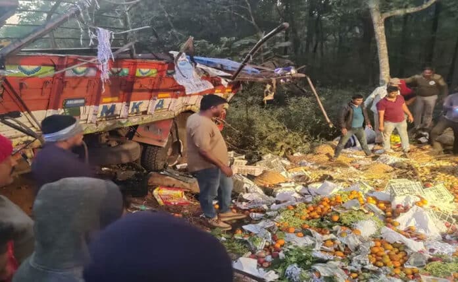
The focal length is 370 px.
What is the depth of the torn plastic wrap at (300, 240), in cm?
432.4
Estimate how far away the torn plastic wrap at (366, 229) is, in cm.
441.8
